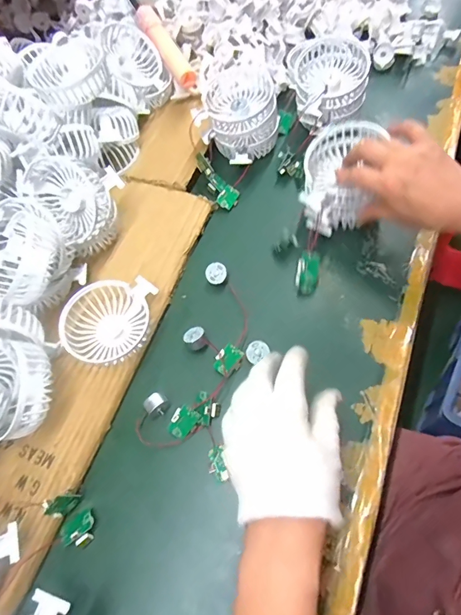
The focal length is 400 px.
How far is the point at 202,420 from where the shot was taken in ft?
1.22

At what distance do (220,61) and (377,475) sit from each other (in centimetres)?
57.4

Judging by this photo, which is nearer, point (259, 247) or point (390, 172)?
point (390, 172)

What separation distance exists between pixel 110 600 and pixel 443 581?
257 millimetres

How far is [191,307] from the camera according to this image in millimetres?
440

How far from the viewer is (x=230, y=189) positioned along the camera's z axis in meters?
0.50

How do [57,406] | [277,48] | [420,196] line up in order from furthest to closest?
[277,48] > [57,406] > [420,196]

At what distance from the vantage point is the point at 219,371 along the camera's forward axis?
0.39m

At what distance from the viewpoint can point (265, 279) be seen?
1.432 ft

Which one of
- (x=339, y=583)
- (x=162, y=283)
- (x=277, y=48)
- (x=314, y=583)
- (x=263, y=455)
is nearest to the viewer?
(x=314, y=583)

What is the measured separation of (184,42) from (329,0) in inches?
9.71

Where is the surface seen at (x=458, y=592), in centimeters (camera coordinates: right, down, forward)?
(14.9, 18.6, 25.9)

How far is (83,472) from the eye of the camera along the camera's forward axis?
0.37m

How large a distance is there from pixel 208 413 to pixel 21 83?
427 mm

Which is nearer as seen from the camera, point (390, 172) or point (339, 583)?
point (339, 583)

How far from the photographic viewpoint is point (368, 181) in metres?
0.38

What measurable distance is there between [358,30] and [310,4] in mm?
84

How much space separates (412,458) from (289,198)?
34.3 cm

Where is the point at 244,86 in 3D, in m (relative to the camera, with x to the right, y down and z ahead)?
(0.018, -0.299, 0.537)

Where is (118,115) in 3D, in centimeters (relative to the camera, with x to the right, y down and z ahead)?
(-14.4, -24.7, 50.9)

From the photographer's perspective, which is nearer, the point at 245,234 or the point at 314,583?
the point at 314,583

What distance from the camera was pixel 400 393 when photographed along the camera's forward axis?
14.47 inches

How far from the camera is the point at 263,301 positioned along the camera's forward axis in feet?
1.40
